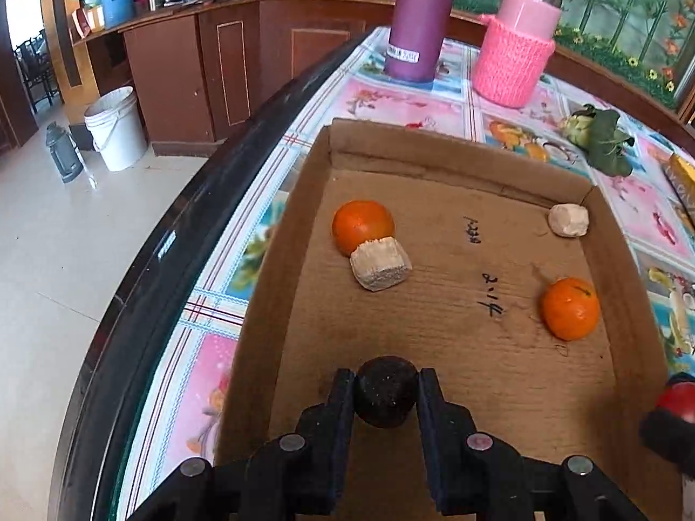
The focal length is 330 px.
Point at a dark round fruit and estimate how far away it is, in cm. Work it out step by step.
Position in the image: (386, 391)
Edges: (384, 428), (387, 355)
Size in pixels = sqrt((387 - 384)^2 + (428 - 355)^2) = 73 px
True size ≈ 2.7 cm
Depth = focal length * true size / size in pixels = 330 * 2.7 / 73 = 12.2 cm
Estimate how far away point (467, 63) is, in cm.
39.6
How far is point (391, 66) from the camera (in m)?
0.324
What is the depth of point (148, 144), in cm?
131.2
